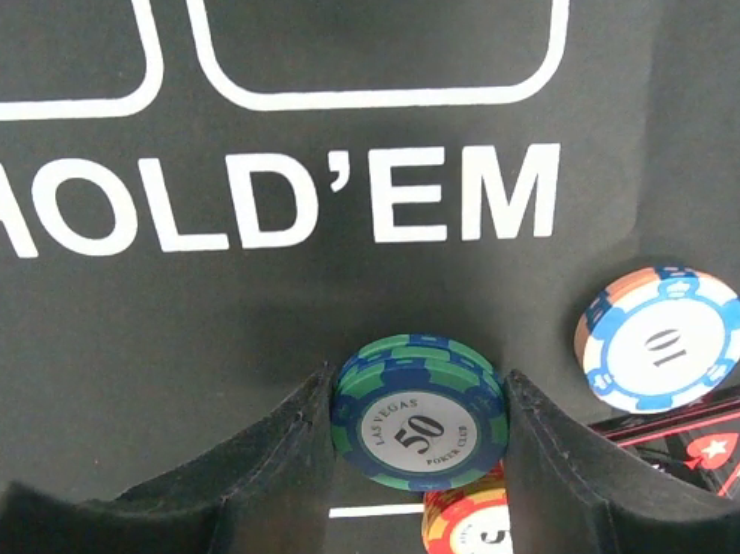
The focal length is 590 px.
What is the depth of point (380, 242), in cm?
13.6
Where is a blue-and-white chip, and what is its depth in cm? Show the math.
Location: (663, 332)
Edges: (587, 374), (738, 299)
Size in pixels = √((738 - 587)² + (374 - 299)²) = 169 px
True size ≈ 3.9 cm
Distance from the camera = focal length × true size / size in pixels = 590 × 3.9 / 169 = 13.6 cm
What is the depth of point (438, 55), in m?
0.116
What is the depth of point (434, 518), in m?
0.162
